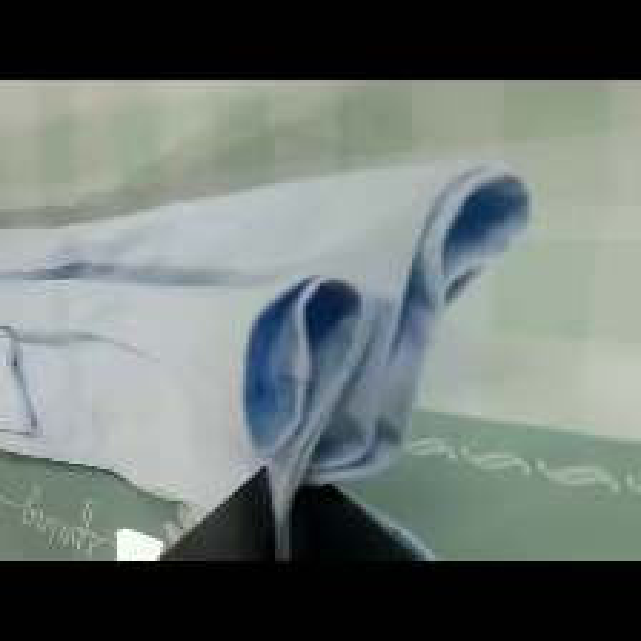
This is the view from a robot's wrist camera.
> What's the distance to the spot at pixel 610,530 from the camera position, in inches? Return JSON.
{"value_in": 11.1}
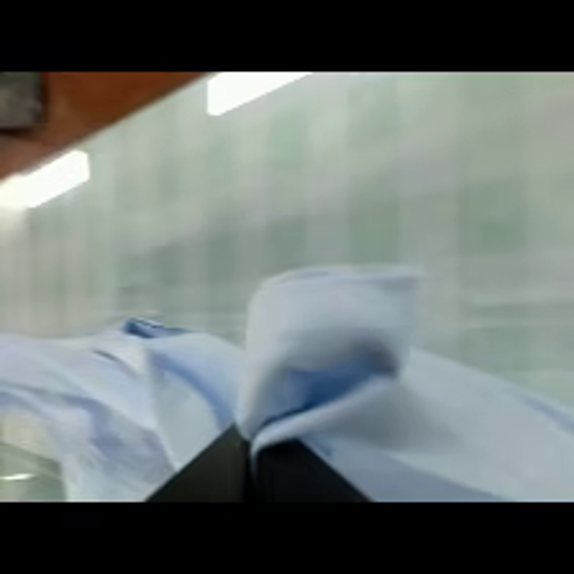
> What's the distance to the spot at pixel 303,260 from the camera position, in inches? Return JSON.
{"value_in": 16.4}
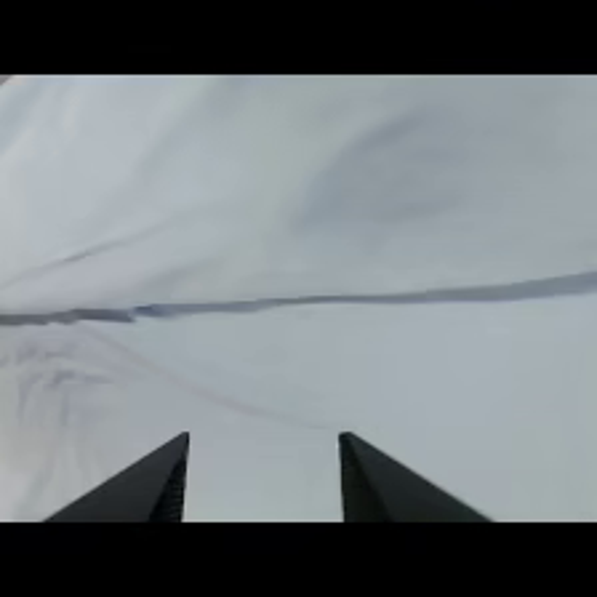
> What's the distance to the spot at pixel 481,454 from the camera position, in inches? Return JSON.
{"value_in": 9.9}
